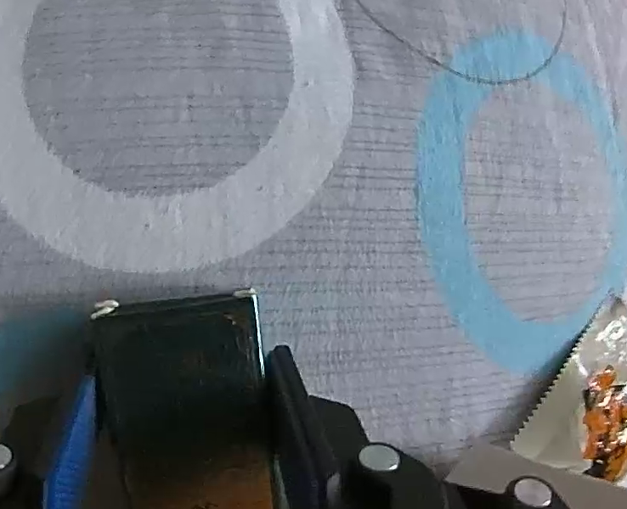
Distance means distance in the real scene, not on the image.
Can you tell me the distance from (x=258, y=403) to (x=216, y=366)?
12mm

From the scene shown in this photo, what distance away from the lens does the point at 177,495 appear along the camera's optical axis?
0.097 m

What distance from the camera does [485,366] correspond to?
5.92 inches

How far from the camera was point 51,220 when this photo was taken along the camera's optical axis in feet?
0.366

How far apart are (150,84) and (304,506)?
10.1 centimetres

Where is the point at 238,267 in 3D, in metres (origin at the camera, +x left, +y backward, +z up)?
(0.018, -0.126, -0.003)

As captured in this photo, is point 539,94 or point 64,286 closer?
point 64,286

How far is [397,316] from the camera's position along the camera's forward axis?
0.461ft

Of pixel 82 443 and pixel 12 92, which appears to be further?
pixel 12 92

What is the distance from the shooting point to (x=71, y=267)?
0.370 ft

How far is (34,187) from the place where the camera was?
11.0 centimetres

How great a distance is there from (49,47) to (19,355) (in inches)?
3.06

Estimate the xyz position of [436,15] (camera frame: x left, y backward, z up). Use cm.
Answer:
(-4.2, -14.8, 7.2)

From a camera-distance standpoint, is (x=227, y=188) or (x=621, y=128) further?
(x=621, y=128)

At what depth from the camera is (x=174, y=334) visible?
99 mm

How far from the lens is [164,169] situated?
0.121m

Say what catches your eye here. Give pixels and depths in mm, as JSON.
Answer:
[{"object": "bedsheet", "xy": [361, 185], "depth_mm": 138}, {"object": "narrow dark box", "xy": [191, 422], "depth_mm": 99}]

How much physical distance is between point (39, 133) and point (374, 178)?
0.087 metres
